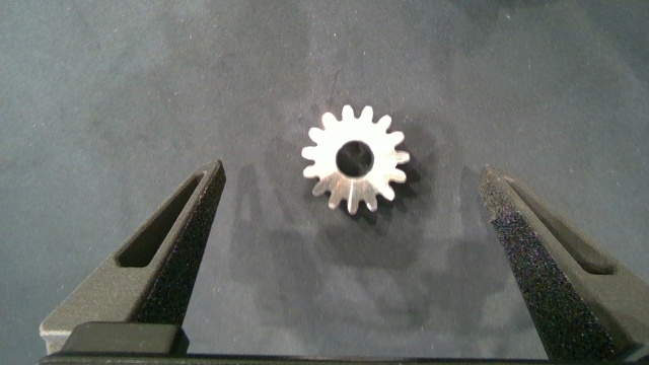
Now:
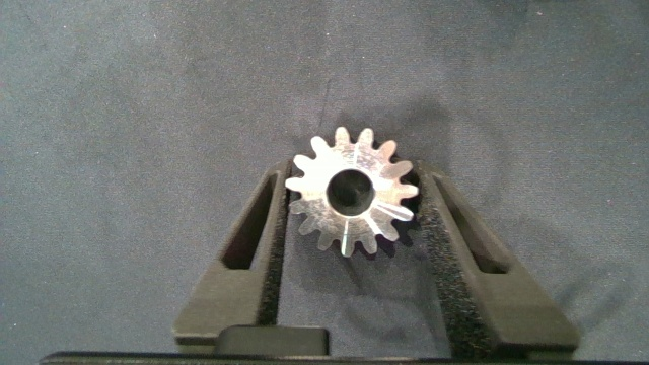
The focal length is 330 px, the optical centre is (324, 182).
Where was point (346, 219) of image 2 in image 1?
[351, 181]
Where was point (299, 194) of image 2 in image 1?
[312, 161]
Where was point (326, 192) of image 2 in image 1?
[335, 158]
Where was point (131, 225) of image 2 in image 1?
[166, 197]
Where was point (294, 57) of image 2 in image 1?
[307, 53]
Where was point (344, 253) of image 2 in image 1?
[350, 210]
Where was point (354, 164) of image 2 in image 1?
[358, 136]
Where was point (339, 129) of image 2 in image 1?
[345, 106]
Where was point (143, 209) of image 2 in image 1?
[177, 183]
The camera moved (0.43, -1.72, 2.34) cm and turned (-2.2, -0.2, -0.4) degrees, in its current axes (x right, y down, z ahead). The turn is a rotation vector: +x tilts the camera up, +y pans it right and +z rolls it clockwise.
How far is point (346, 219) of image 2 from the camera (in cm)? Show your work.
Same point in image 1: (351, 181)
Lens distortion: small
Corrected for the turn = (351, 181) rotated by (2.2, 0.2, 0.4) degrees = (352, 169)
Parallax in y = 169 - 219 = -50 px
Pixels from centre = 169 - 182 = -13 px
Depth = (focal length * move down - pixels from centre * move ahead) / parallax = (330 * (-1.72) - (-13) * 2.34) / (-50) = (-567.6 - (-30.42)) / (-50) = -537.18 / (-50) = 10.7 cm
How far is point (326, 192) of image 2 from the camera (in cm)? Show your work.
Same point in image 1: (335, 158)
Lens distortion: small
Corrected for the turn = (335, 158) rotated by (2.2, 0.2, 0.4) degrees = (336, 145)
Parallax in y = 145 - 192 = -47 px
Pixels from centre = 145 - 182 = -37 px
Depth = (focal length * move down - pixels from centre * move ahead) / parallax = (330 * (-1.72) - (-37) * 2.34) / (-47) = (-567.6 - (-86.58)) / (-47) = -481.02 / (-47) = 10.2 cm
